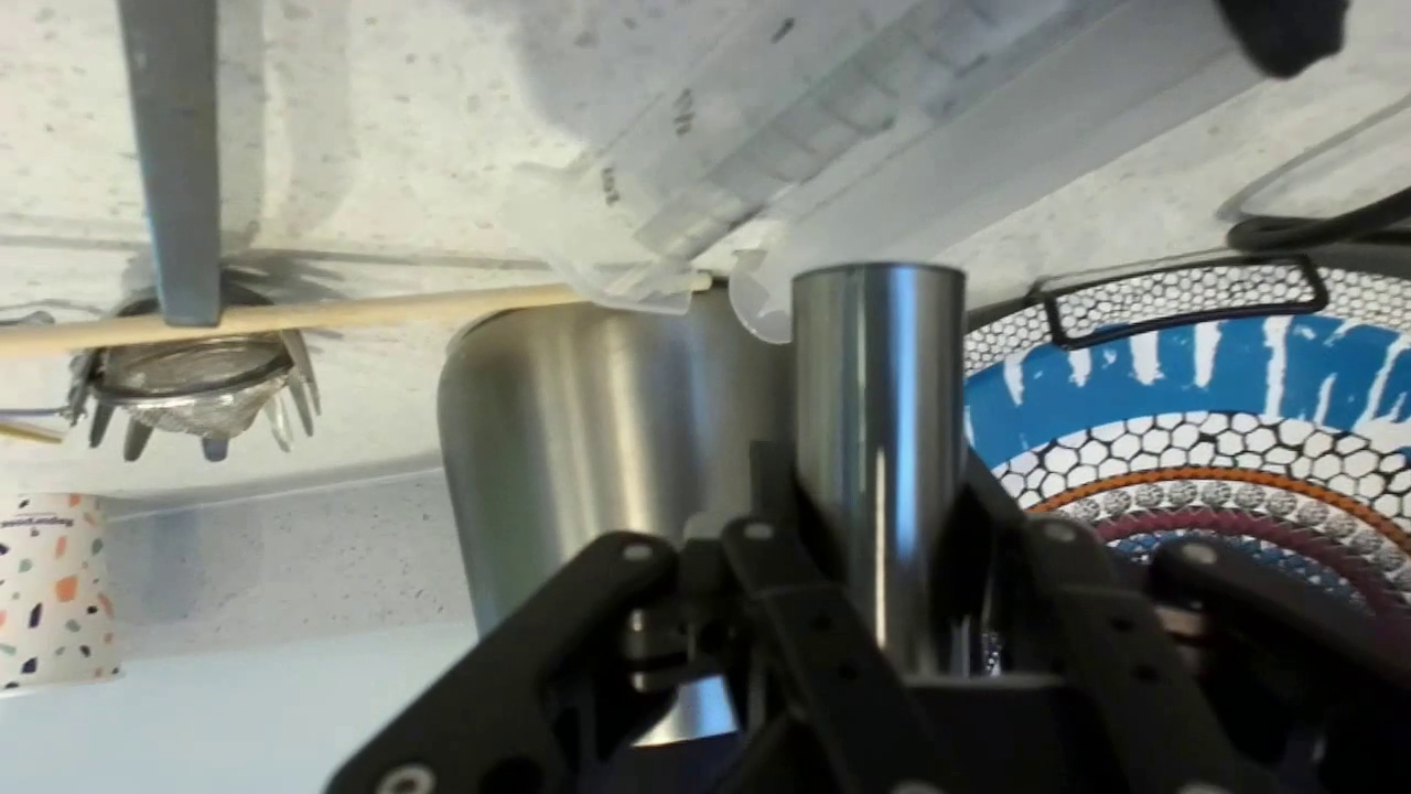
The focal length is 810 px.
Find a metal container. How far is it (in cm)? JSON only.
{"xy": [879, 441], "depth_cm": 13.2}
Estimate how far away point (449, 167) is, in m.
0.18
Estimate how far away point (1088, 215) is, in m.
0.25
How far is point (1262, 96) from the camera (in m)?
0.19
